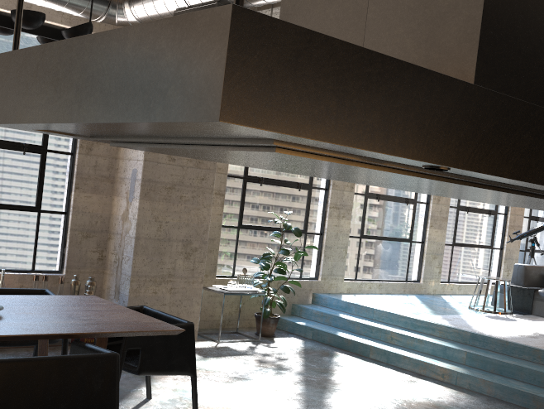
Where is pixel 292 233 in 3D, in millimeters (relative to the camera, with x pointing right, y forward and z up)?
(273, 9817, -383)

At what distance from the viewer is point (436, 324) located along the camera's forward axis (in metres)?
8.41

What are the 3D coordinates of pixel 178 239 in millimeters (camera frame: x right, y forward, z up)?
(-1003, 7944, -381)

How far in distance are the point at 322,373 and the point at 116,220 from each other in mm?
2744

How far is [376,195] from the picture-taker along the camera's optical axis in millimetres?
10811

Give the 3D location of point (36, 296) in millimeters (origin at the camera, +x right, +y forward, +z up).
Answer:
(-1705, 5355, -670)

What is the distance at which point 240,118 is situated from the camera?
582mm

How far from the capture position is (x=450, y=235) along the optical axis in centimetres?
1205

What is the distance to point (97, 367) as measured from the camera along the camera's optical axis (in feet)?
12.7

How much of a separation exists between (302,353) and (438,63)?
7417mm

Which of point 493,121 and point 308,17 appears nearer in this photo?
point 493,121

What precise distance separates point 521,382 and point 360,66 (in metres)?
7.11

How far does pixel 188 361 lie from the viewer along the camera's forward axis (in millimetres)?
5114

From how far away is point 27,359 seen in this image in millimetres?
3634

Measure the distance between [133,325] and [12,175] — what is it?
134 inches

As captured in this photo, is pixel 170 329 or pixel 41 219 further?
pixel 41 219

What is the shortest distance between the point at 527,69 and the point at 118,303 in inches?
282

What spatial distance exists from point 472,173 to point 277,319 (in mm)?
8171

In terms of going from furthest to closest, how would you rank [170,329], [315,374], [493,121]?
[315,374], [170,329], [493,121]

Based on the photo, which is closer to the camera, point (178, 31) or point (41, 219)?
point (178, 31)

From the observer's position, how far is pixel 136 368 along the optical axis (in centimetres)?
490

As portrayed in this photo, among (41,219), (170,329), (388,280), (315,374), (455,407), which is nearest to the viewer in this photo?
(170,329)

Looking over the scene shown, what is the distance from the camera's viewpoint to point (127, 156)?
25.8 feet
